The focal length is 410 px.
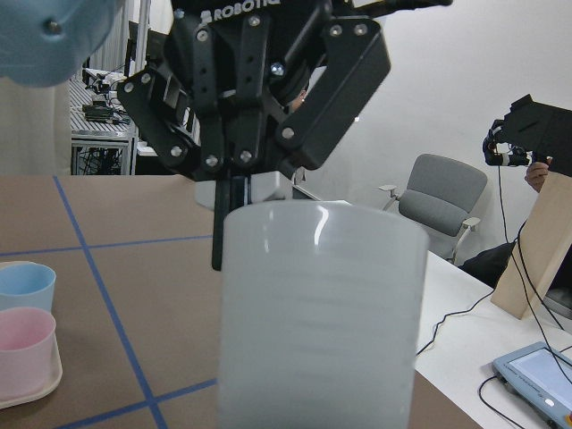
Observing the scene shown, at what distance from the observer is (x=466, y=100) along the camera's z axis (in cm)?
252.1

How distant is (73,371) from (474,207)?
2458mm

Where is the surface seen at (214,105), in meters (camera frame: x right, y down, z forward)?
(-0.031, -0.046, 0.176)

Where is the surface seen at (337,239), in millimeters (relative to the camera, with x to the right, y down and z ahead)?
(15, 8, 124)

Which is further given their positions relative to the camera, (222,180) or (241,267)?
(222,180)

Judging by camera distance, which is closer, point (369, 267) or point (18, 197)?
point (369, 267)

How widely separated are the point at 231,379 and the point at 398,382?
0.05m

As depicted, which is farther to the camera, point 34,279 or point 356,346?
point 34,279

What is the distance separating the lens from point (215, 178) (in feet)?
0.58

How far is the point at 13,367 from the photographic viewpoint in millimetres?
441

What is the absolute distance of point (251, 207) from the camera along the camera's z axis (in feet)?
0.45

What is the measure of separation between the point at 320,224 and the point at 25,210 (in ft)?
3.11

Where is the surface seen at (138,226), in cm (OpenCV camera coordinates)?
(-33.3, 3.0, 92.4)

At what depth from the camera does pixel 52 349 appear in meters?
0.49

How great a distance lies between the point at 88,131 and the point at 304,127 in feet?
5.70

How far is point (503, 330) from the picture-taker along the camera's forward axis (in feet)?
3.45

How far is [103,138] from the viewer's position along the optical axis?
1702 millimetres

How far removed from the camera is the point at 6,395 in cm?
45.7

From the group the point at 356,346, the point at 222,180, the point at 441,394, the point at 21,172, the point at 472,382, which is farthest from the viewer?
the point at 21,172

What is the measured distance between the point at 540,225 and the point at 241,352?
1161mm

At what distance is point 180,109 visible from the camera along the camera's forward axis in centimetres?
20.9

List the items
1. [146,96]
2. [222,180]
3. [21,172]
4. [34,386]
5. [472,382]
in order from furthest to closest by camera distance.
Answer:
[21,172] → [472,382] → [34,386] → [146,96] → [222,180]

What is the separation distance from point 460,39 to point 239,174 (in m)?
2.80
